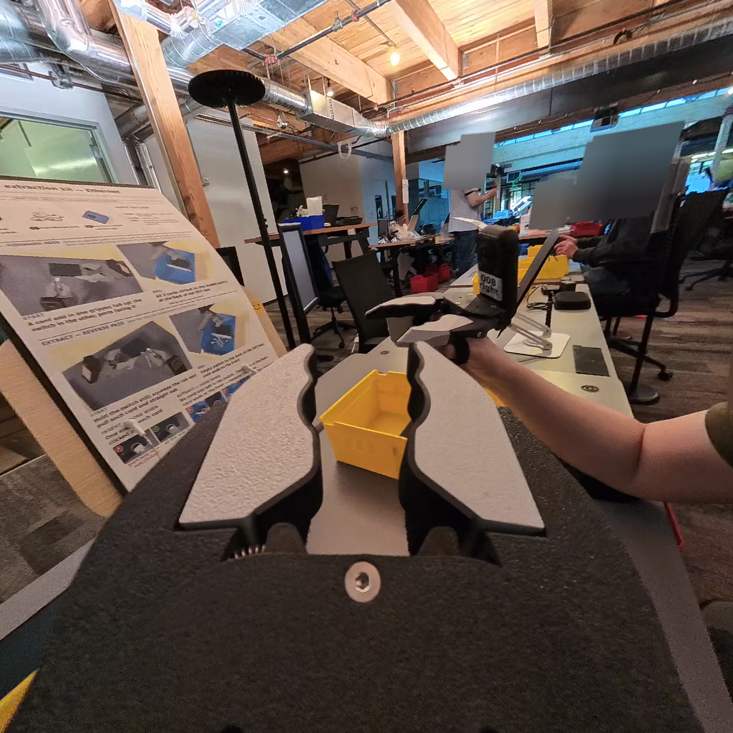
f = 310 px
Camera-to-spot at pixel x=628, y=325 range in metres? 2.75
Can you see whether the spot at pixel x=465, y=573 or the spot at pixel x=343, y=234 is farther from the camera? spot at pixel x=343, y=234
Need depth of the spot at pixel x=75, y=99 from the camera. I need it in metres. 2.92
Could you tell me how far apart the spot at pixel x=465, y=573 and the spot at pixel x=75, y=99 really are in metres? 4.75
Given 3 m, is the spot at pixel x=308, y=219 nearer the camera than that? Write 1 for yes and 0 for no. 1
